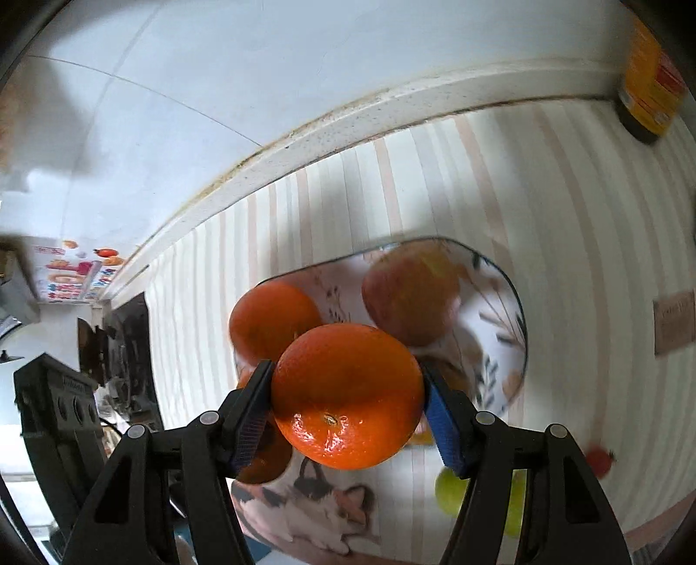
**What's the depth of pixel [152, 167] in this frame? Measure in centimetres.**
Approx. 22.0 centimetres.

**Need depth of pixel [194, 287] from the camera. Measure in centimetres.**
Approx. 36.8 centimetres.

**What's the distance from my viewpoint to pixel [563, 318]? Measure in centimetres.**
Approx. 15.4 centimetres.

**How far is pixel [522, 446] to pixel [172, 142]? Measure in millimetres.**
Approx. 332 millimetres.

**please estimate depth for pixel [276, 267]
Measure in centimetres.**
Approx. 28.6 centimetres.

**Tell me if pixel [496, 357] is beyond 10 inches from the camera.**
No.

